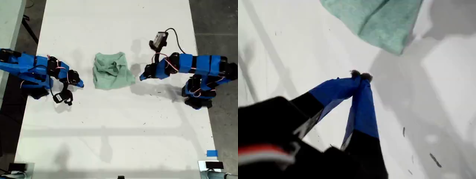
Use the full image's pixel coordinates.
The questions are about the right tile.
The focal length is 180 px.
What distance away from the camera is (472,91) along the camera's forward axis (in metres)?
0.170

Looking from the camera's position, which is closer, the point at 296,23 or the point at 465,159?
the point at 465,159

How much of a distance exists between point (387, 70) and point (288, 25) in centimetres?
21.4

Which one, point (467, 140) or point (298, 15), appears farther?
point (298, 15)

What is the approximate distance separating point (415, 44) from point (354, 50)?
8.4cm

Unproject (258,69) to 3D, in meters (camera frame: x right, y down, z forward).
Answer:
(-0.216, -0.045, 0.410)

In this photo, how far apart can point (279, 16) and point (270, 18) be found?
0.030 meters

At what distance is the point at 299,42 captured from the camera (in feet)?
1.042

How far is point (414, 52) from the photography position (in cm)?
19.8

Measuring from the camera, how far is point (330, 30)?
0.271 metres

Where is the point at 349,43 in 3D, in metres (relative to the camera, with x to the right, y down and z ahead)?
(-0.009, -0.065, 0.253)

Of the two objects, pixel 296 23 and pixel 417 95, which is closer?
pixel 417 95

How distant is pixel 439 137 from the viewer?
195 millimetres

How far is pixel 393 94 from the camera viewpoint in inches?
8.64

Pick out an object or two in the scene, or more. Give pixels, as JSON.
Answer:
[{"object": "t-shirt", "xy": [379, 18]}]

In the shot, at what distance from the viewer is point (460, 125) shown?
181 mm

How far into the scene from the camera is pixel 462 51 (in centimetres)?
17.1

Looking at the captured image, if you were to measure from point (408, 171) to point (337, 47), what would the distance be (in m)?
0.191
